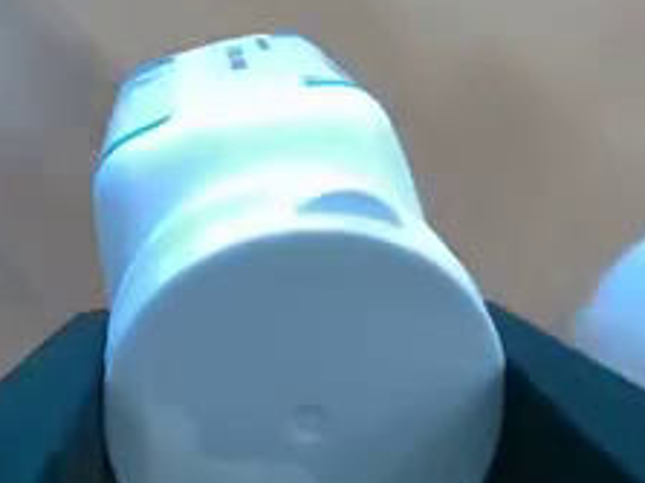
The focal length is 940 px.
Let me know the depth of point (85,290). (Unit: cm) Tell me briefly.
In camera coordinates, point (85,290) has a depth of 40.4cm.

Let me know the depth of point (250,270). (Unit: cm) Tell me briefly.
In camera coordinates, point (250,270) has a depth of 8.3cm.

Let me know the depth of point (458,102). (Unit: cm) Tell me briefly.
In camera coordinates, point (458,102) has a depth of 25.8cm.

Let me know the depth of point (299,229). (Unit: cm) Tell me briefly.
In camera coordinates, point (299,229) has a depth of 8.3cm.

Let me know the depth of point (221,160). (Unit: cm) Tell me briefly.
In camera coordinates, point (221,160) has a depth of 10.1cm.

